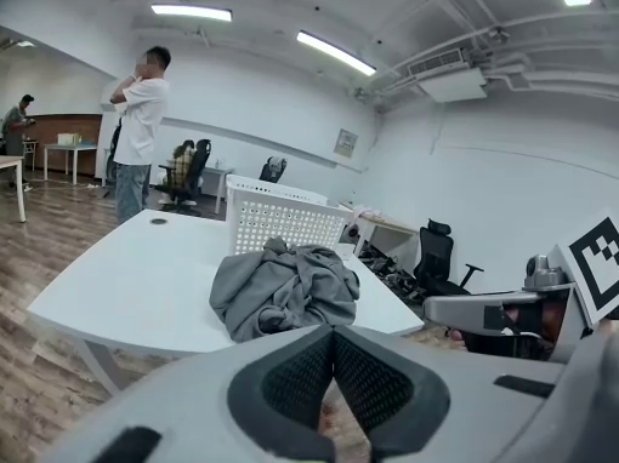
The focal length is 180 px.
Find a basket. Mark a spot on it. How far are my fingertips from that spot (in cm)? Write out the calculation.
Where the fingertips would meet: pixel (341, 321), depth ≈ 11.0 cm
Basket: pixel (263, 210), depth ≈ 38.4 cm
Forward = object depth − fingertip depth = 38.4 − 11.0 = 27.4 cm
Right of the fingertips ≈ -14.9 cm
Down from the fingertips ≈ -11.3 cm
Total distance = √(forward² + right² + down²) = √(27.4² + (-14.9)² + (-11.3)²) = 33.2 cm
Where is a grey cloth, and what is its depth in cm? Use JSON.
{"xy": [272, 290], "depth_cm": 29.1}
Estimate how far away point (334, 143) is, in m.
3.692
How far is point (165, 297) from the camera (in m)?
0.273
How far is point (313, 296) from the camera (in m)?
0.333
